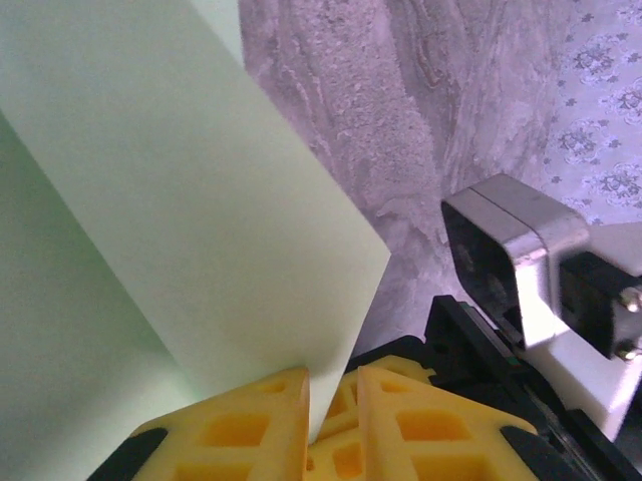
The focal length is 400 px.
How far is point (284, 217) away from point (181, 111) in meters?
0.033

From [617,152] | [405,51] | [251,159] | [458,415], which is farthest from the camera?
[617,152]

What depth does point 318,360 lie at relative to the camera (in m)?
0.114

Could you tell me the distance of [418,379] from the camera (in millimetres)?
140

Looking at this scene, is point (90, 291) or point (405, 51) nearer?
point (90, 291)

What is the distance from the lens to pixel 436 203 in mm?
235

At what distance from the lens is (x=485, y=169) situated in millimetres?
306

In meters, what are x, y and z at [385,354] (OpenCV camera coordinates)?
(0.023, 0.044, 0.152)

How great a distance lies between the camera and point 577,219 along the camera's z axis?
3.93 inches

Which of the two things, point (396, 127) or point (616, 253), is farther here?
point (396, 127)

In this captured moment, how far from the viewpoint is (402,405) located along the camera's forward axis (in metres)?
0.070

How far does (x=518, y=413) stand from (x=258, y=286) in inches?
3.61

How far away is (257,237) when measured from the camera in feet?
0.314

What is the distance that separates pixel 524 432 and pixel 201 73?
3.45 inches

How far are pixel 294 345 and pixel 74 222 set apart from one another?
0.061 m

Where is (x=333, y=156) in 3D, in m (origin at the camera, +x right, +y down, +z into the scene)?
(0.003, -0.030, 0.141)

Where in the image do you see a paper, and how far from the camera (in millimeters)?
(202, 201), 87 millimeters

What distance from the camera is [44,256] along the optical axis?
72mm
